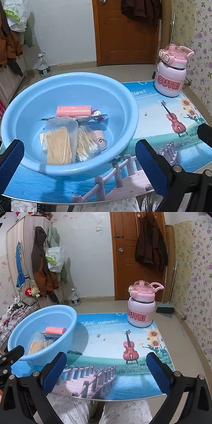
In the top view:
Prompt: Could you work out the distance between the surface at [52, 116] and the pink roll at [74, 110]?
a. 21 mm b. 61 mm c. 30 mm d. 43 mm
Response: b.

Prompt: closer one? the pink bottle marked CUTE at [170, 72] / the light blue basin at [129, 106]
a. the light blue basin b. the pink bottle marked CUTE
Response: a.

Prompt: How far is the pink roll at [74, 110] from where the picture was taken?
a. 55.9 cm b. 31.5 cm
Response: b.

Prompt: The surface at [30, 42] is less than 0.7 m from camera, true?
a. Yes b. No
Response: b.

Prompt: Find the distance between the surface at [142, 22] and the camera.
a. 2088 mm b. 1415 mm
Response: b.

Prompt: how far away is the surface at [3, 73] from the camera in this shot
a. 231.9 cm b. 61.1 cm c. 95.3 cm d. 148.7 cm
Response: c.

